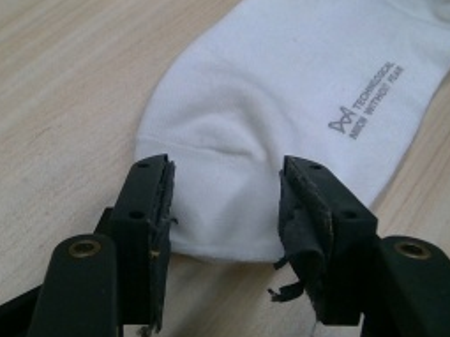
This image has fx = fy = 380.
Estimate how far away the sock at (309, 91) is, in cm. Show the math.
Actual size: about 8.1 cm
Edges: (218, 23), (399, 159)
Apparent size = sqrt((399 - 218)^2 + (159 - 23)^2) = 226 px
Depth = focal length * actual size / apparent size = 380 * 8.1 / 226 = 13.6 cm
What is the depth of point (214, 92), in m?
0.12
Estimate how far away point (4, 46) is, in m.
0.14
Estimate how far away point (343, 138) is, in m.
0.12
